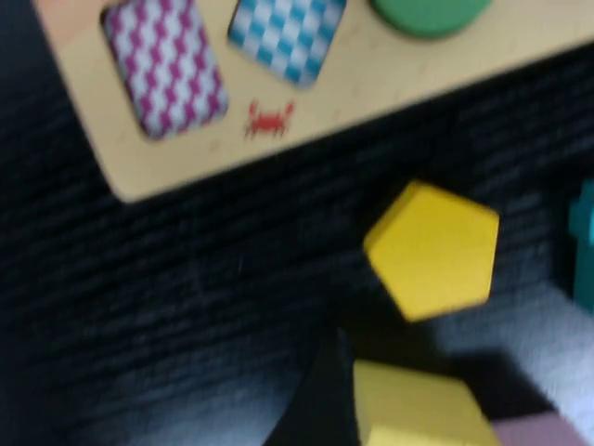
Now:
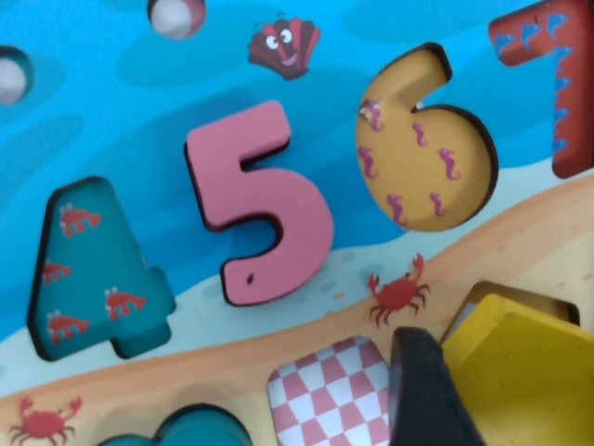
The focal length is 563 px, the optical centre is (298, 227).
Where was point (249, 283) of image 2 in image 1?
out of view
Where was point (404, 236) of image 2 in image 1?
out of view
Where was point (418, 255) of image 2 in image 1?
out of view
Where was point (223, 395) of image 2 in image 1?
out of view
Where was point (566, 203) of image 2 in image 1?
out of view
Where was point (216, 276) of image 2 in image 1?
out of view
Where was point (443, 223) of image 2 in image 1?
out of view
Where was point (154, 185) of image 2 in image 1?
out of view
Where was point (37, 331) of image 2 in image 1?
out of view
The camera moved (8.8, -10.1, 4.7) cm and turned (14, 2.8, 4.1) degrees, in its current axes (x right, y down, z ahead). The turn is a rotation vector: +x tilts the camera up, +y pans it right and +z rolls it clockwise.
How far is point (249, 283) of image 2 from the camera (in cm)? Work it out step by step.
Same point in image 1: out of view, so can't triangulate
Depth by eye ≈ 12.8 cm
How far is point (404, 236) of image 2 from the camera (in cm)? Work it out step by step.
Same point in image 1: out of view, so can't triangulate
Depth by eye ≈ 13.8 cm
